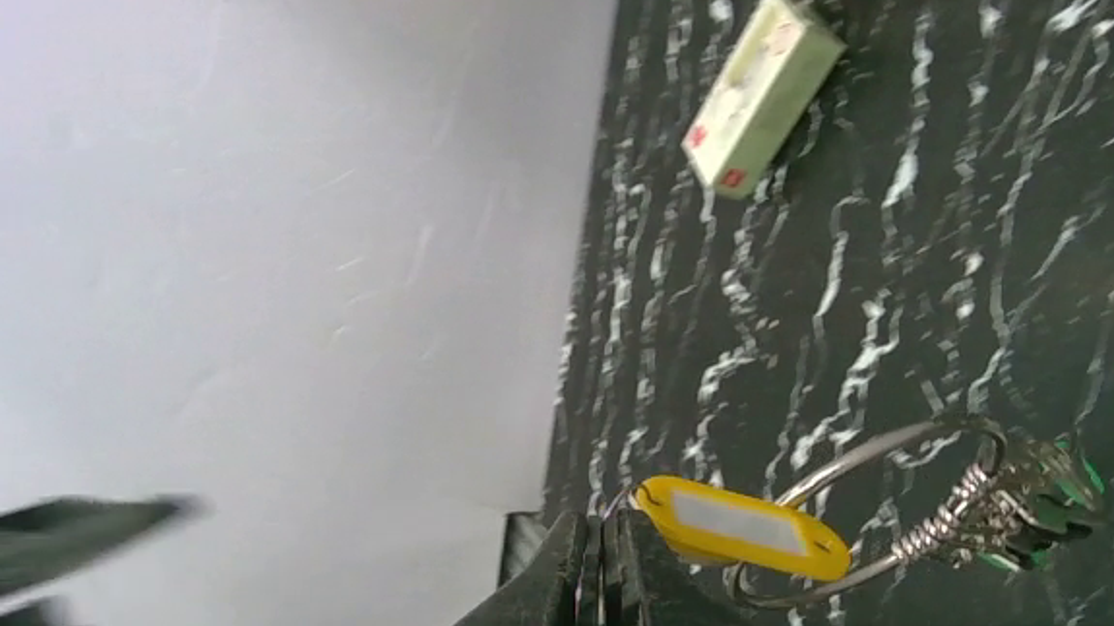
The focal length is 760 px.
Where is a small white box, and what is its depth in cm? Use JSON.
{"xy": [760, 90], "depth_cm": 44.9}
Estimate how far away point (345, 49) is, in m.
0.629
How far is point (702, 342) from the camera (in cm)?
55.3
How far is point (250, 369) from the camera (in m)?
0.675
